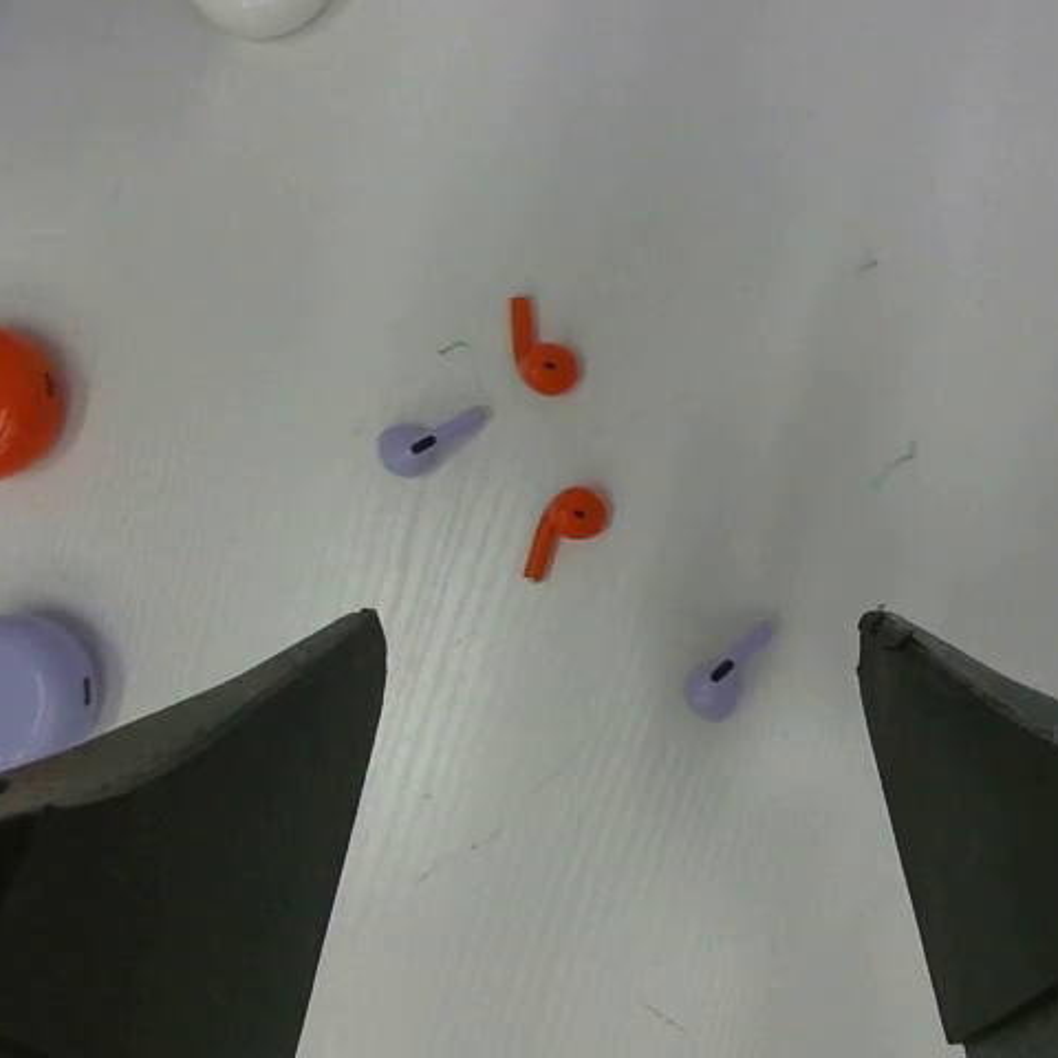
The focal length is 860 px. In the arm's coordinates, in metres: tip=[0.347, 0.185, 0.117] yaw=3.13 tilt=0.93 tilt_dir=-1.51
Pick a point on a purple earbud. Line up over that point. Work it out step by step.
Purple earbud: at (715, 684)
Going straight down, the gripper lands at: (657, 600)
Offset right in the picture: about 0.017 m
Offset up in the picture: about -0.023 m
Picture right, in the arm's axes = (cos(yaw), sin(yaw)) = (cos(3.13), sin(3.13)) = (-1.000, 0.012)
Picture up, in the arm's axes = (-sin(yaw), cos(yaw)) = (-0.012, -1.000)
Move = offset right * picture right + offset up * picture up = 0.017 * (-1.000, 0.012) + (-0.023) * (-0.012, -1.000) = (-0.017, 0.023) m
New position = tip + move = (0.347, 0.185) + (-0.017, 0.023) = (0.330, 0.208) m
Length of the move = sqrt((-0.017)^2 + 0.023^2) = 0.029 m
Lined up already (within 0.02 m)? 0.029 >= 0.02, so no
